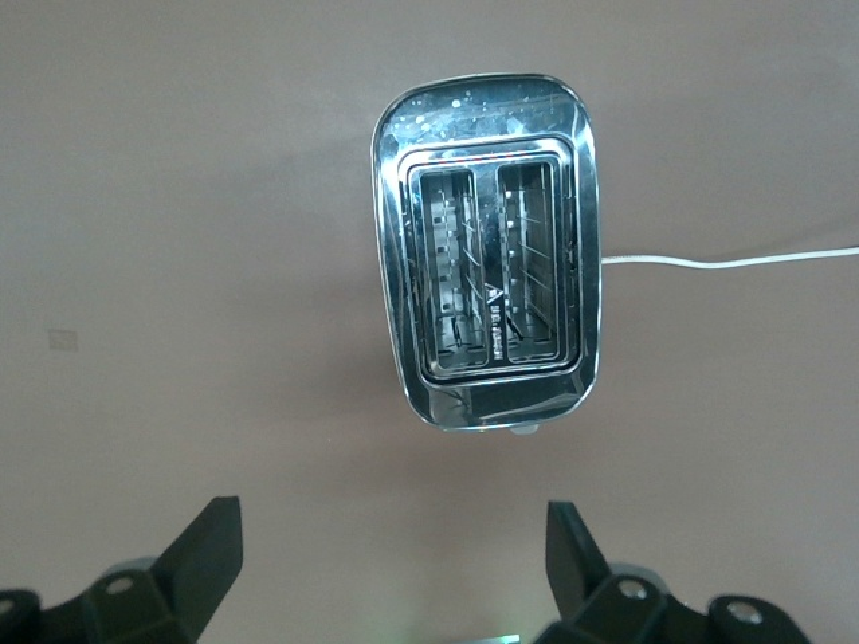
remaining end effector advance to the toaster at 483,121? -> approximately 19.5 centimeters
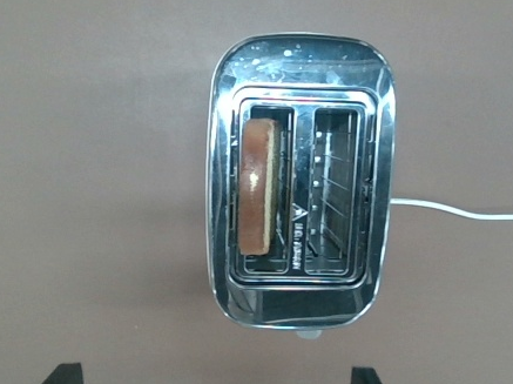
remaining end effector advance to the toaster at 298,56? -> approximately 21.4 centimeters
